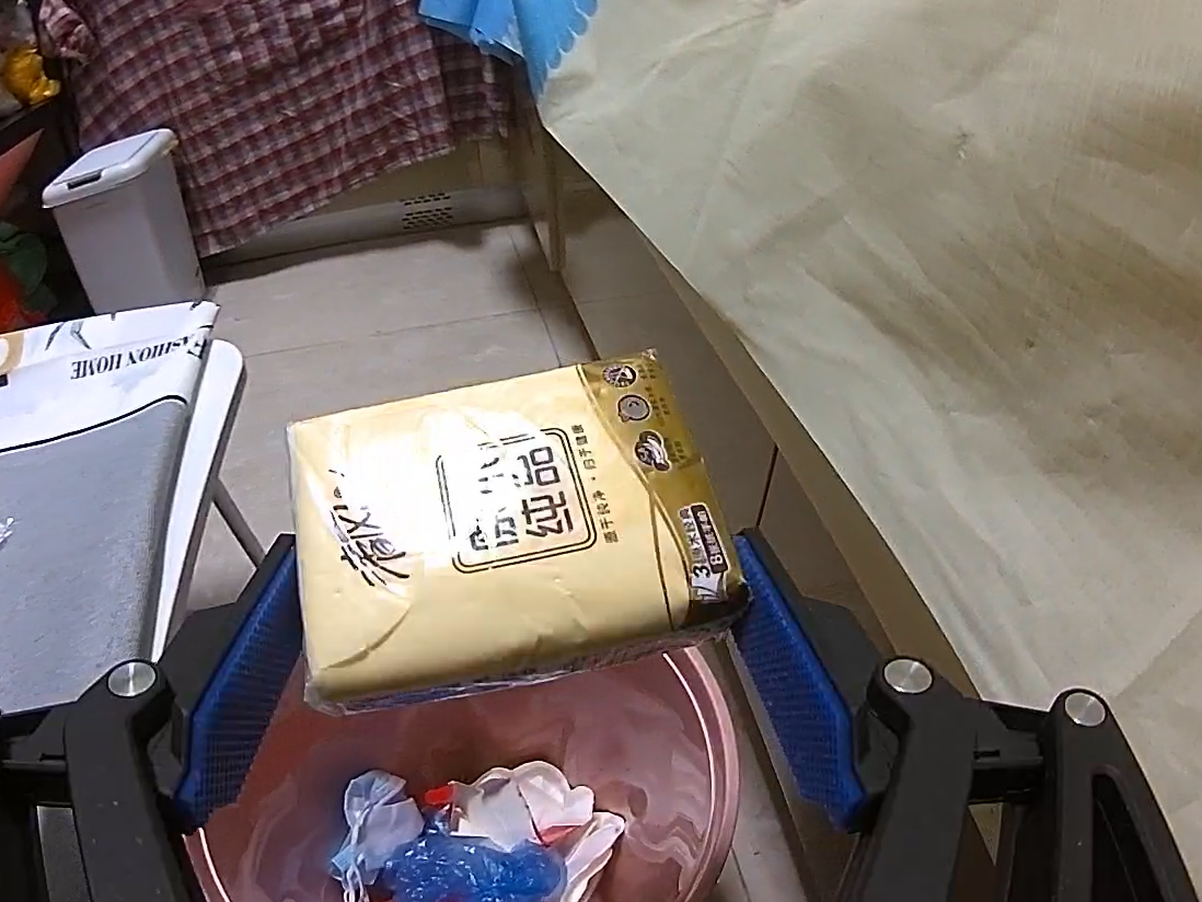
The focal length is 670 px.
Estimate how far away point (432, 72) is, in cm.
104.7
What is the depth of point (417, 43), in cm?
102.5
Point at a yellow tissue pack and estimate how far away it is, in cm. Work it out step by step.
Pixel: (506, 513)
Edge pixels: (299, 574), (711, 491)
Apparent size = sqrt((711 - 299)**2 + (574 - 491)**2) = 420 px
Real size ~ 6.9 cm
Depth = focal length * real size / apparent size = 670 * 6.9 / 420 = 11.0 cm
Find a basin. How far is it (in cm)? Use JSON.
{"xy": [692, 765], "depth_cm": 26.7}
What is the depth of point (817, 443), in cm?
16.1
